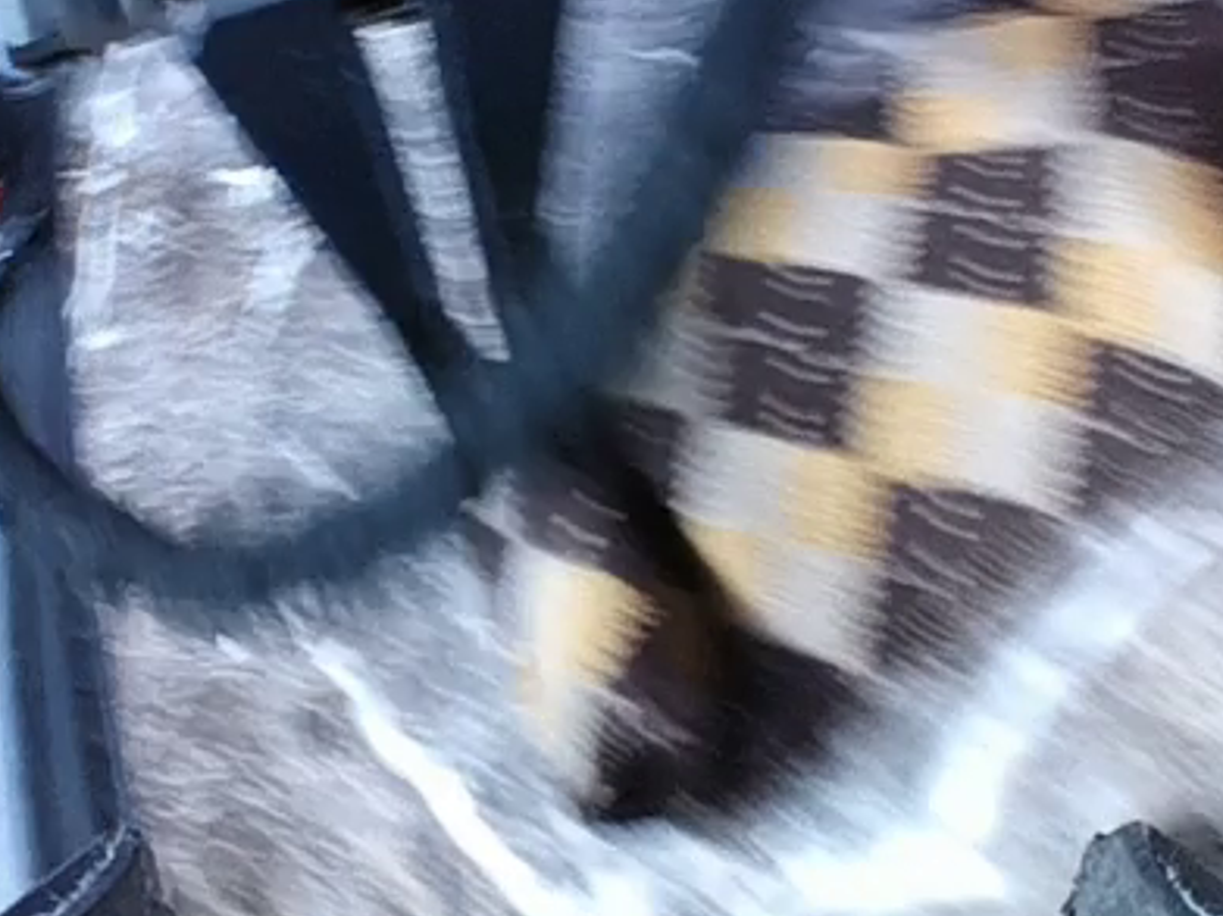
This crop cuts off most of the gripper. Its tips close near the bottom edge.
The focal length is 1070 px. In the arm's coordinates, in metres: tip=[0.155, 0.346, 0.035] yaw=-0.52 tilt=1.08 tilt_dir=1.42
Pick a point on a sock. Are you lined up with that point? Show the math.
Sock: at (1030, 301)
Where the gripper would land, going straight down: (780, 907)
Error right in the picture: about 0.041 m
Error up in the picture: about 0.071 m
Picture right, in the arm's axes = (cos(yaw), sin(yaw)) = (cos(-0.52), sin(-0.52)) = (0.868, -0.497)
Picture up, in the arm's axes = (-sin(yaw), cos(yaw)) = (0.497, 0.868)
Move = error right * picture right + error up * picture up = 0.041 * (0.868, -0.497) + 0.071 * (0.497, 0.868) = (0.071, 0.041) m
Target = tip + move = (0.155, 0.346) + (0.071, 0.041) = (0.226, 0.387) m
Length of the move = sqrt(0.071^2 + 0.041^2) = 0.082 m
Lined up (within 0.02 m)? 0.082 >= 0.02, so no
